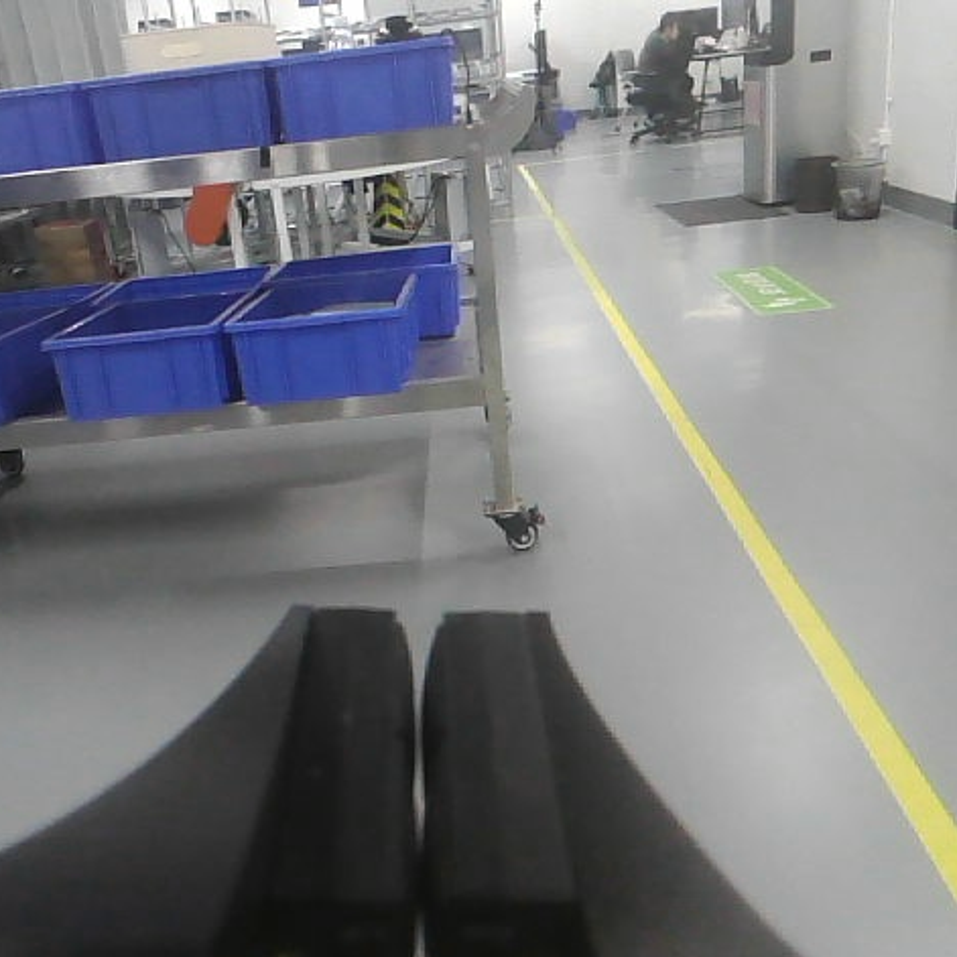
Q: How far from the camera would you say the blue bin at <393, 86> is (feet)?
A: Around 6.0 feet.
Q: real length of the blue bin at <393, 86> (feet)?
A: Around 1.1 feet.
